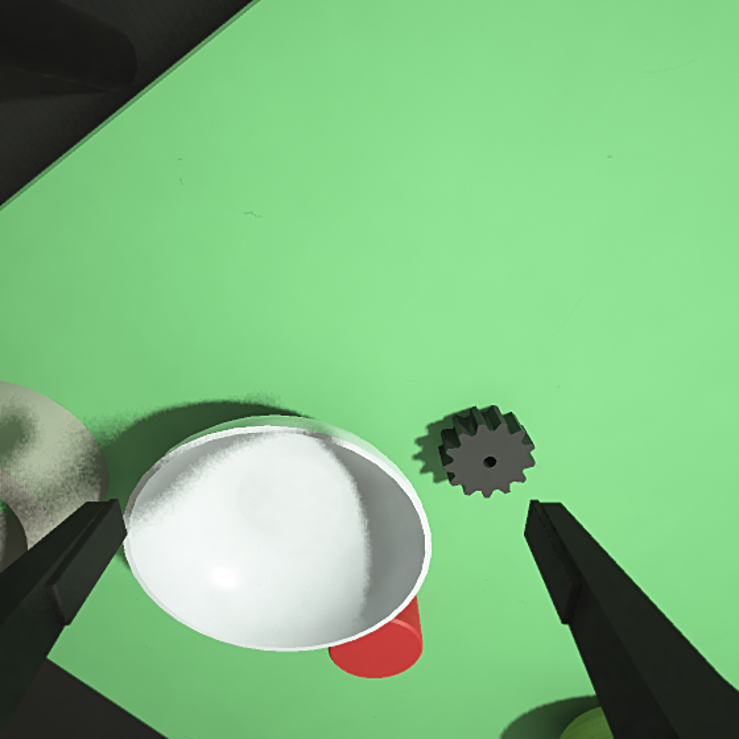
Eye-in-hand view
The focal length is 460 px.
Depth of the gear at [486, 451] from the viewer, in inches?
approximately 9.2 in
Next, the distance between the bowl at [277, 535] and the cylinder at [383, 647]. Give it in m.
approximately 0.092 m
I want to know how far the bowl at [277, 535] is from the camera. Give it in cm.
approximately 27.2 cm
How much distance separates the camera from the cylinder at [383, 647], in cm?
approximately 27.5 cm
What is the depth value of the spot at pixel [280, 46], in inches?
approximately 6.8 in
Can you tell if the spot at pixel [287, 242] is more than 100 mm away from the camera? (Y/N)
Y
